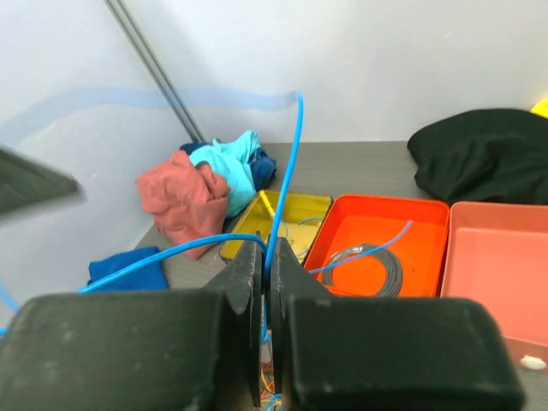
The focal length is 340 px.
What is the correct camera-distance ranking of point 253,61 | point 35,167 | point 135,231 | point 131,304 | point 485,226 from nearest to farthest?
point 131,304, point 35,167, point 485,226, point 253,61, point 135,231

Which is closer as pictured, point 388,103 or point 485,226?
point 485,226

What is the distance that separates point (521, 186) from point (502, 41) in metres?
0.230

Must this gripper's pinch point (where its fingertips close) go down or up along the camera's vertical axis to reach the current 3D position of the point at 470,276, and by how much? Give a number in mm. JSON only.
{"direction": "down", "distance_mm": 82}

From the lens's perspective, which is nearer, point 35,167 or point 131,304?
point 131,304

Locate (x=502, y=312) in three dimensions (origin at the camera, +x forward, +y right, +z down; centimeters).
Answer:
(41.8, 28.6, 13.6)

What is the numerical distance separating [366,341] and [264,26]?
0.733 metres

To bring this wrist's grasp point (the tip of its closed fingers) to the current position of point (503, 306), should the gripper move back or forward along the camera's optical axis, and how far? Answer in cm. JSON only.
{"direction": "forward", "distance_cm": 27.2}

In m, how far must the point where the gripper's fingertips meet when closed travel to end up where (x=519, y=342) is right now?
0.340

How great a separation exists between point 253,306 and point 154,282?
2.089 feet

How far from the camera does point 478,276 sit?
45.8 cm

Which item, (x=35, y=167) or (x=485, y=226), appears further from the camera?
(x=485, y=226)

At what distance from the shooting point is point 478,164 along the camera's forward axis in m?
0.504

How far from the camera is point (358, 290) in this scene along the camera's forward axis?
51.2 centimetres

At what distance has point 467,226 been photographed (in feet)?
1.662

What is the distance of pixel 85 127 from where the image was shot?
0.741m

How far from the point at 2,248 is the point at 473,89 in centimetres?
91.7

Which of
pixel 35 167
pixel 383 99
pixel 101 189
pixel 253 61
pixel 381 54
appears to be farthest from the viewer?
pixel 101 189

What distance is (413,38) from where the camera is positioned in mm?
561

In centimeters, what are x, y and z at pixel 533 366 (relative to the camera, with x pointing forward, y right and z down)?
(34.6, 26.9, 16.7)

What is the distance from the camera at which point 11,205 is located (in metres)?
0.194

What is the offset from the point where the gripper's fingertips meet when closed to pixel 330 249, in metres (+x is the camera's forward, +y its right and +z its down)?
(0.432, 0.098, 0.059)

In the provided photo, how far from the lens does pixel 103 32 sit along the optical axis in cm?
75.1

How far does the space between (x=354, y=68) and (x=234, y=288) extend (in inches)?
25.59

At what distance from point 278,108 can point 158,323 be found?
31.89 inches

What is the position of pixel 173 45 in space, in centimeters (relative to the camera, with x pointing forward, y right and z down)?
(80.3, -24.6, -38.4)

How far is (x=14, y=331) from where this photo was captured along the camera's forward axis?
0.107 feet
